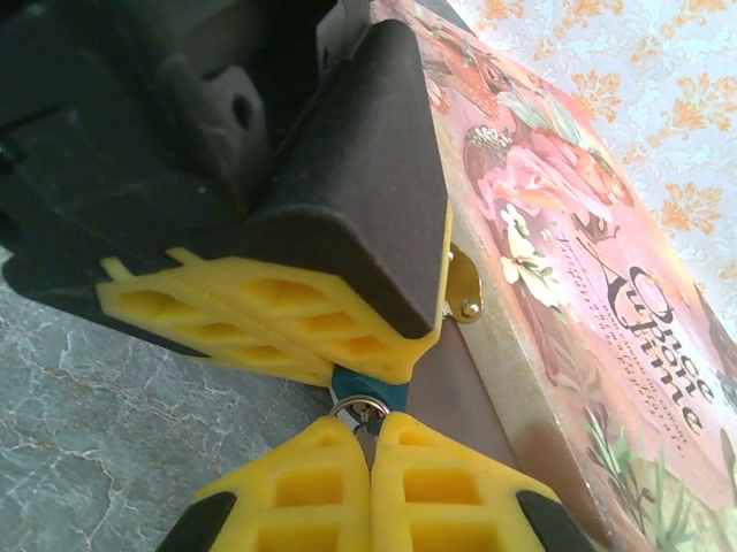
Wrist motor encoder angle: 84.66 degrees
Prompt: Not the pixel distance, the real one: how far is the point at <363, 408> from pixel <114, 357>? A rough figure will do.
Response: 11 cm

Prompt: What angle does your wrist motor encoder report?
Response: 84.66 degrees

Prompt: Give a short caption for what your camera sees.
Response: Yellow grippers beside a floral box

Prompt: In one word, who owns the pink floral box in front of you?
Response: Unknown

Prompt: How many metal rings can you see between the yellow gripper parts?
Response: There is one metal ring.

